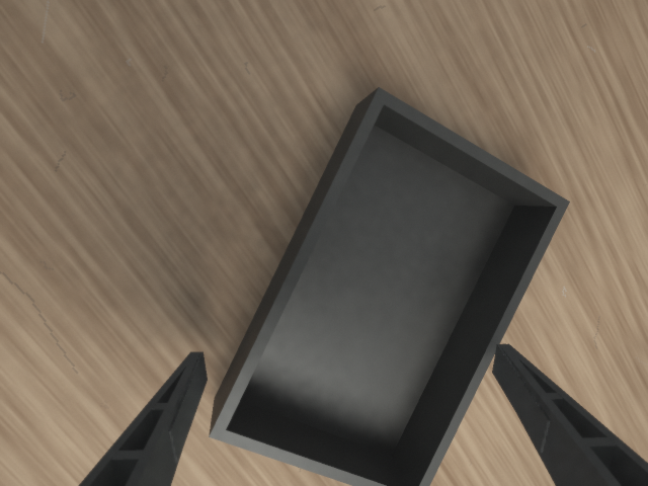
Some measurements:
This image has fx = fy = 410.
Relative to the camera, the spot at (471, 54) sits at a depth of 172 millimeters.
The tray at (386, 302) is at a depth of 173 millimeters.
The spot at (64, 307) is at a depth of 152 millimeters.
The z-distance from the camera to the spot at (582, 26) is 181 millimeters.
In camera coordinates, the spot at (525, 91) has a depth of 179 millimeters.
